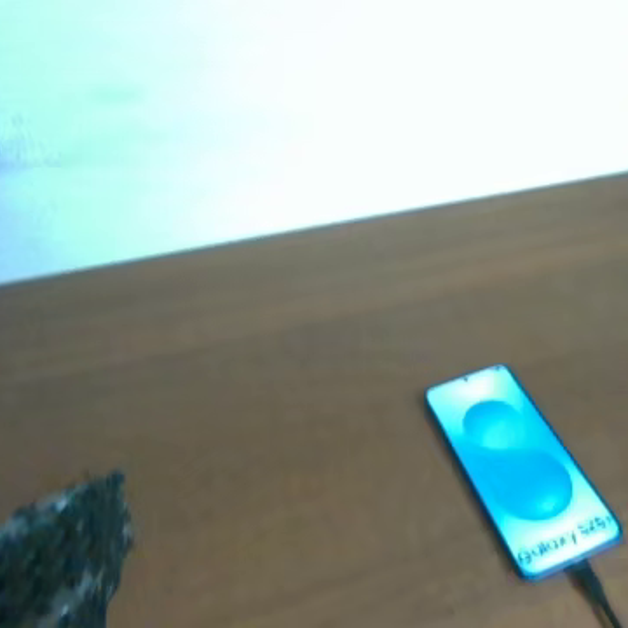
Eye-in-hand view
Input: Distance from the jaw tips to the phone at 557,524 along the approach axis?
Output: About 7.7 in.
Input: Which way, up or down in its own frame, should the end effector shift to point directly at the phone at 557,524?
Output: Down.
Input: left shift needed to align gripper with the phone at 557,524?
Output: No.
